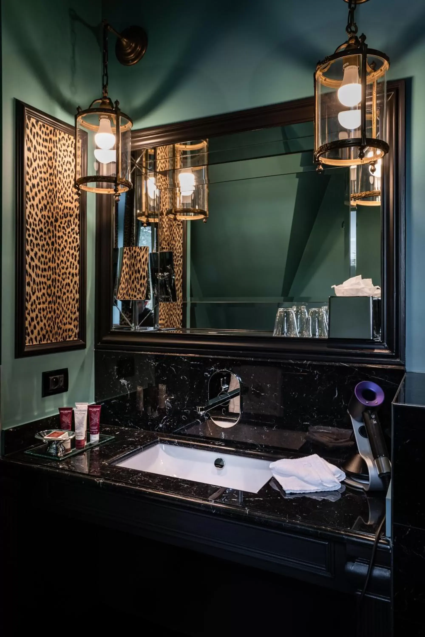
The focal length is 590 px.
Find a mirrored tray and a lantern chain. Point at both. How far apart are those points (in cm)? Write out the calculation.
Mirrored tray: at (69, 451), depth ~ 168.6 cm
Lantern chain: at (105, 60), depth ~ 180.4 cm
Gap in the image plane ~ 117.0 cm
Depth gap = 180.4 - 168.6 = 11.8 cm
Straight-line distance = sqrt(gap in the image plane**2 + depth gap**2) = sqrt(117.0**2 + 11.8**2) = 117.6 cm
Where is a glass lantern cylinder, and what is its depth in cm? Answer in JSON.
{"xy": [351, 105], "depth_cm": 141.0}
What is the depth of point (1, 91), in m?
1.615
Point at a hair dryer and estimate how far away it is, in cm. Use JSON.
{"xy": [368, 440], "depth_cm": 142.7}
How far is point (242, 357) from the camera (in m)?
1.725
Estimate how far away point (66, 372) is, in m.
1.872
